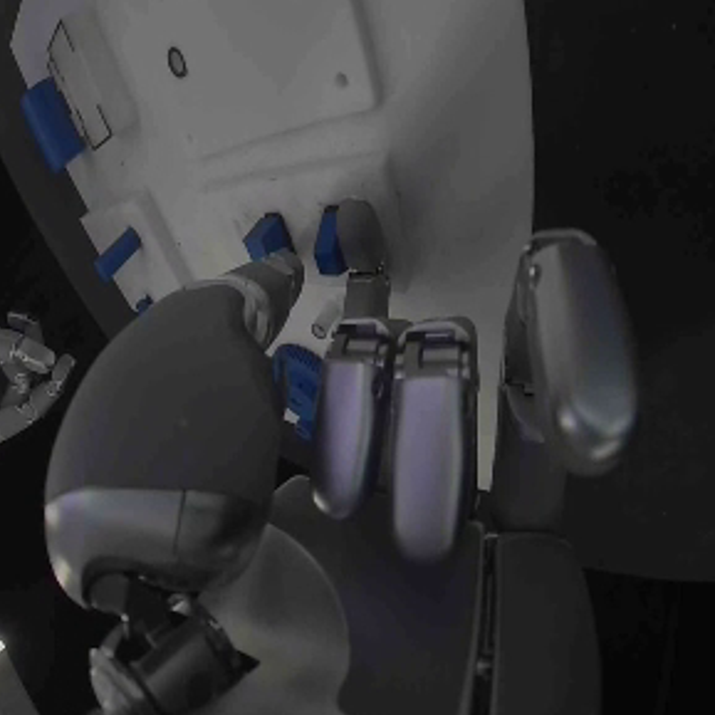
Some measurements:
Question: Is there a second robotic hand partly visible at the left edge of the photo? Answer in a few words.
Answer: Yes, there is.

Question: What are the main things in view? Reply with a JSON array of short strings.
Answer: ["grey robot hand", "second robot hand", "blue pieces", "white molded surface"]

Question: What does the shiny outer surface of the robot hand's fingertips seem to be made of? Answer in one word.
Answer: Metal

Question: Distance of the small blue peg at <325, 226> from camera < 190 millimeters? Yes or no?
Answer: yes

